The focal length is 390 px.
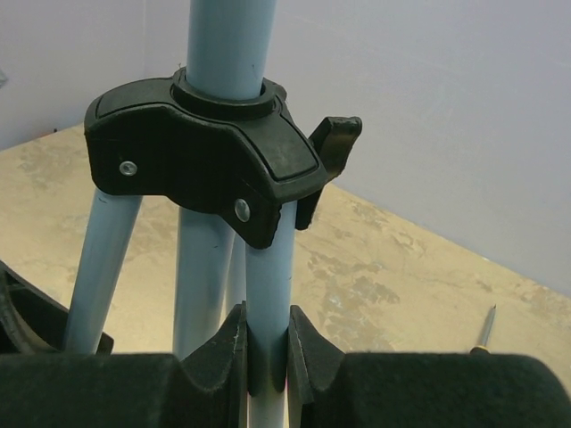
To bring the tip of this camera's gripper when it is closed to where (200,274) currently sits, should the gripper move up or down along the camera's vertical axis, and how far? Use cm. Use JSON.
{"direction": "up", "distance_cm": 1.8}

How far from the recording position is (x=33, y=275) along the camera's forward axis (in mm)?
413

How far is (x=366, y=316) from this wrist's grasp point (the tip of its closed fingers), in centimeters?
35.1

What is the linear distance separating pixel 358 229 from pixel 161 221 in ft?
0.961

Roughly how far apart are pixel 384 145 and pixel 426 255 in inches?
7.17

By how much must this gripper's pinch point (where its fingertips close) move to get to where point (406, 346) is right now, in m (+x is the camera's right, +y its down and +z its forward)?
(0.145, 0.115, 0.301)

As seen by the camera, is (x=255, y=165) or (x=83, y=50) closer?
(x=255, y=165)

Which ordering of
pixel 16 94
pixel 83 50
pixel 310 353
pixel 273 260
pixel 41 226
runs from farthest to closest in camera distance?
pixel 83 50, pixel 16 94, pixel 41 226, pixel 273 260, pixel 310 353

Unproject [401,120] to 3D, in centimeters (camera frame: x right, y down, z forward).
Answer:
(17.4, -14.0, 58.8)

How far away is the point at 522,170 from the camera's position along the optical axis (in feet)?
1.767

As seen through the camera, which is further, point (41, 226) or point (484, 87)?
point (484, 87)

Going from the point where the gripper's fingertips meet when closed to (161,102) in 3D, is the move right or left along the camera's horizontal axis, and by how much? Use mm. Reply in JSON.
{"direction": "left", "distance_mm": 26}

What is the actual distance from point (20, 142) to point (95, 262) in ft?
2.087

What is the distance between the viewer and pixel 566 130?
494mm

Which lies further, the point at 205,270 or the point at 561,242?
the point at 561,242

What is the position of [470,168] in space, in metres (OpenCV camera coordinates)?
(0.269, -0.067, 0.571)

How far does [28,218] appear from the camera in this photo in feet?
1.558

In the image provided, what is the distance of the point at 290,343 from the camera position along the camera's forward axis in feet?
0.332

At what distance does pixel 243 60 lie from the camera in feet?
0.334

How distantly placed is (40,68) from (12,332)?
0.628m

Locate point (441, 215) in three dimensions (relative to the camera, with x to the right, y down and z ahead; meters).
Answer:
(0.247, 0.002, 0.621)

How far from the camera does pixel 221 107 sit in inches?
4.06

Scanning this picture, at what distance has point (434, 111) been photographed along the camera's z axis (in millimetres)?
559

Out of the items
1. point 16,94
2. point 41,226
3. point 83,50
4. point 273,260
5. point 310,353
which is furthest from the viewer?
point 83,50

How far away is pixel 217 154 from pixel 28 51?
633 millimetres

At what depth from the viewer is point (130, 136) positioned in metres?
0.100

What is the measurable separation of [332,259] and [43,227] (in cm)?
37.4
